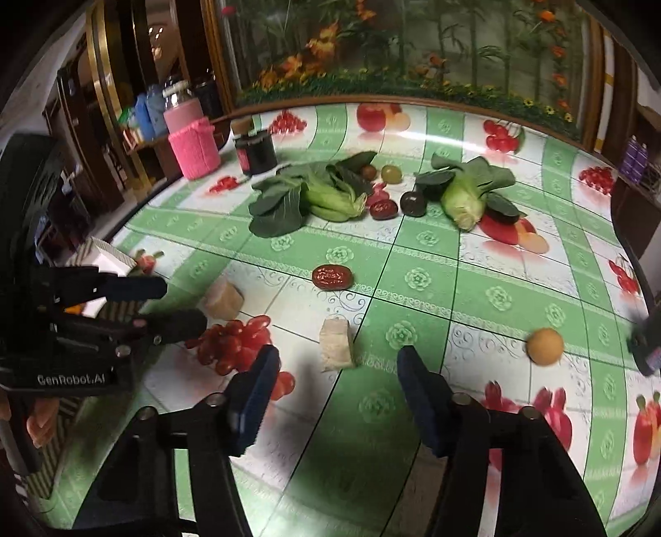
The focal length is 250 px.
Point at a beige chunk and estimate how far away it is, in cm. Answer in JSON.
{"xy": [334, 336], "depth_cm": 13.5}
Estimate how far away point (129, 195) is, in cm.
261.5
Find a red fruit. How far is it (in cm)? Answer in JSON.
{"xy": [506, 234], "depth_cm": 21.7}
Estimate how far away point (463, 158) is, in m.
0.31
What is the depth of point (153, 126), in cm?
101.9
